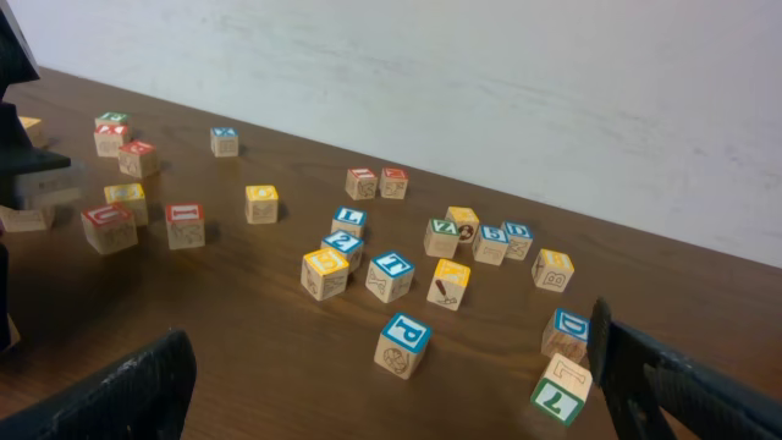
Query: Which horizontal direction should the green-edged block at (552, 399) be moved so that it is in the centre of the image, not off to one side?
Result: Left
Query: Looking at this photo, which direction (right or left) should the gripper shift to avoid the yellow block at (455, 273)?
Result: Left
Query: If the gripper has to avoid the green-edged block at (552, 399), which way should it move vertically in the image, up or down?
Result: Up
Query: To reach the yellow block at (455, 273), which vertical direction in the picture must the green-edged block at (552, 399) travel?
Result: Up
